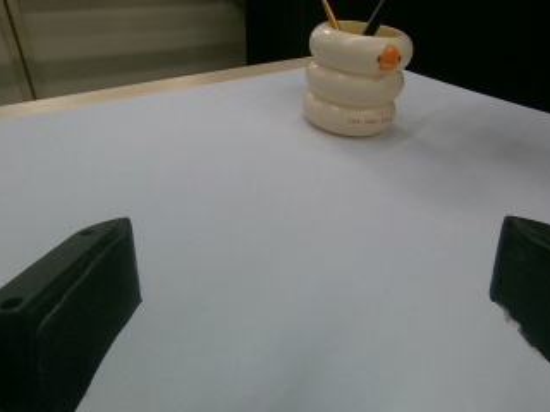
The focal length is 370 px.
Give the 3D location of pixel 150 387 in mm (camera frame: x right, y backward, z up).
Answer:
(-53, -158, -78)

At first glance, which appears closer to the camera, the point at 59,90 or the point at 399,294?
the point at 399,294

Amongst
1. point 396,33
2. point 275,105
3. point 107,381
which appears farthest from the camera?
point 275,105

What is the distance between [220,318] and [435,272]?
136 millimetres

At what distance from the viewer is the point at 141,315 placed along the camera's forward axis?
0.616 feet

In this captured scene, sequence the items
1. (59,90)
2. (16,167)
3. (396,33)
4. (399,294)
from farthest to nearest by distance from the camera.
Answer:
1. (59,90)
2. (396,33)
3. (16,167)
4. (399,294)

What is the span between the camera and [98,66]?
55.79 inches

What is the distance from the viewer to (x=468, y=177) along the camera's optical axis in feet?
1.105

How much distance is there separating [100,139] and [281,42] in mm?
1258

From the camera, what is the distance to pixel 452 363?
181 mm

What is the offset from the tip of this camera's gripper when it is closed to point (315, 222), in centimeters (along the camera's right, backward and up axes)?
(1.8, -15.1, -0.5)

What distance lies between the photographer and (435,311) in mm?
207

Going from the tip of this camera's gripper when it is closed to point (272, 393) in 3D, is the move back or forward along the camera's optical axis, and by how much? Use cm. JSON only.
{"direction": "forward", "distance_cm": 4.8}

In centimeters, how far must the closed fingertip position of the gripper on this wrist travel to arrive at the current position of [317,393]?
9.1

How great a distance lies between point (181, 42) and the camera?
63.10 inches

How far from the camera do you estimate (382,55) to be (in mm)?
331

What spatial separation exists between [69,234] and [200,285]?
9.4 centimetres

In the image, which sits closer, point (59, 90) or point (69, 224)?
point (69, 224)

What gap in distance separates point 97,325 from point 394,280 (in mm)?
185

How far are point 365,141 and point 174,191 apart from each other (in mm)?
205

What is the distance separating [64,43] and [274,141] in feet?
4.293

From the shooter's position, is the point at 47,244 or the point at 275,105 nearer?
the point at 47,244

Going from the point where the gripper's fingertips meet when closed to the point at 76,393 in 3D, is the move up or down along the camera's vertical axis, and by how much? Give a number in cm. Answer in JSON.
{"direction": "down", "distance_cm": 2.8}

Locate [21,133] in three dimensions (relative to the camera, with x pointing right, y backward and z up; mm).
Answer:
(-230, -335, 66)

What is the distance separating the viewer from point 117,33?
1.413 metres

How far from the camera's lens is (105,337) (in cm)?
7.7

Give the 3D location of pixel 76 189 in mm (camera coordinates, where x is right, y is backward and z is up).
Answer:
(-145, -271, 12)
